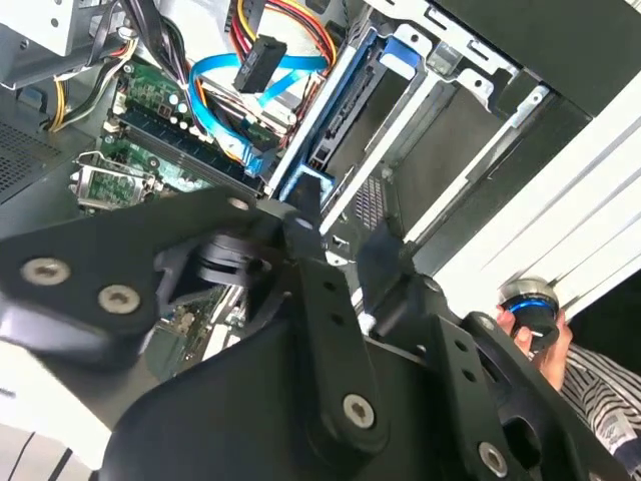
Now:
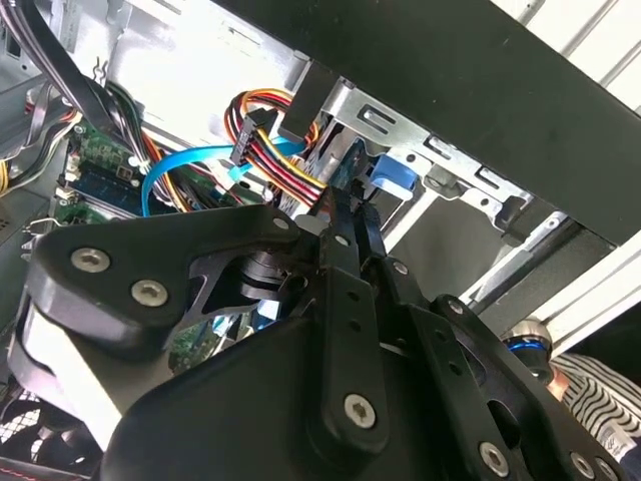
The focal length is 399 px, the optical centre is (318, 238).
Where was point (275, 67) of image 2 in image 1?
out of view
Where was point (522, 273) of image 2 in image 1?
[510, 148]
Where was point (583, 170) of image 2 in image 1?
[558, 37]
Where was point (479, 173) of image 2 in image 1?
[470, 45]
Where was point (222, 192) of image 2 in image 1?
[252, 121]
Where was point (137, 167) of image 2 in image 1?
[176, 106]
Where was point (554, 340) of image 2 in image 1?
[561, 304]
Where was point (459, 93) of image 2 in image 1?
out of view
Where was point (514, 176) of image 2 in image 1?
[499, 43]
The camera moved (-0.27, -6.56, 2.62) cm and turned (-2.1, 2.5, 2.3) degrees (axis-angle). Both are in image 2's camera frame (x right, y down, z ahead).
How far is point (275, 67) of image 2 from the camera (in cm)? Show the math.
In image 1: out of view, so can't triangulate
Depth by eye ≈ 11.6 cm
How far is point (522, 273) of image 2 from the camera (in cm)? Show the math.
In image 1: (510, 148)
Lens distortion: small
With the camera's turn undone = (510, 148) rotated by (2.1, -2.5, -2.3) degrees = (487, 127)
Shift in y = 127 - 273 = -146 px
Pixels from centre = 127 - 238 = -111 px
Depth = (focal length * move down - pixels from centre * move ahead) / shift = (399 * (-6.56) - (-111) * 2.62) / (-146) = (-2617.44 - (-290.82)) / (-146) = -2326.62 / (-146) = 15.9 cm
